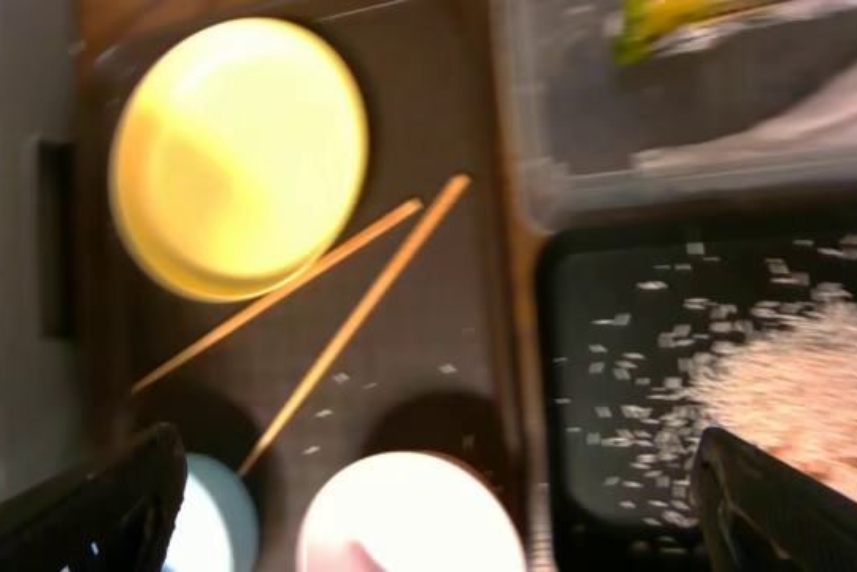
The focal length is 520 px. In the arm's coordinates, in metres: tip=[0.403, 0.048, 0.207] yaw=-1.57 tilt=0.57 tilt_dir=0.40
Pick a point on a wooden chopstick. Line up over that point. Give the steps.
Wooden chopstick: at (459, 181)
Where the gripper would land: (523, 376)
Gap right in the image ≈ -0.037 m
Gap up in the image ≈ 0.117 m
Image right, in the arm's axes = (cos(yaw), sin(yaw)) = (cos(-1.57), sin(-1.57)) = (0.001, -1.000)
Image up, in the arm's axes = (-sin(yaw), cos(yaw)) = (1.000, 0.001)
Move = gap right · image right + gap up · image up = -0.037 · (0.001, -1.000) + 0.117 · (1.000, 0.001) = (0.117, 0.037) m
New position = tip + move = (0.403, 0.048) + (0.117, 0.037) = (0.520, 0.085) m
Distance to move = √(0.117² + 0.037²) = 0.123 m
Lined up before the move (within 0.02 m)? 0.123 ≥ 0.02, so no
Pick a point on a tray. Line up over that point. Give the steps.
Tray: at (600, 261)
Where the gripper would land: (523, 376)
Gap right in the image ≈ 0.044 m
Gap up in the image ≈ 0.066 m
Image right, in the arm's axes = (cos(yaw), sin(yaw)) = (cos(-1.57), sin(-1.57)) = (0.001, -1.000)
Image up, in the arm's axes = (-sin(yaw), cos(yaw)) = (1.000, 0.001)
Move = gap right · image right + gap up · image up = 0.044 · (0.001, -1.000) + 0.066 · (1.000, 0.001) = (0.066, -0.044) m
New position = tip + move = (0.403, 0.048) + (0.066, -0.044) = (0.469, 0.004) m
Distance to move = √(0.066² + (-0.044)²) = 0.079 m
Lined up before the move (within 0.02 m)? 0.079 ≥ 0.02, so no
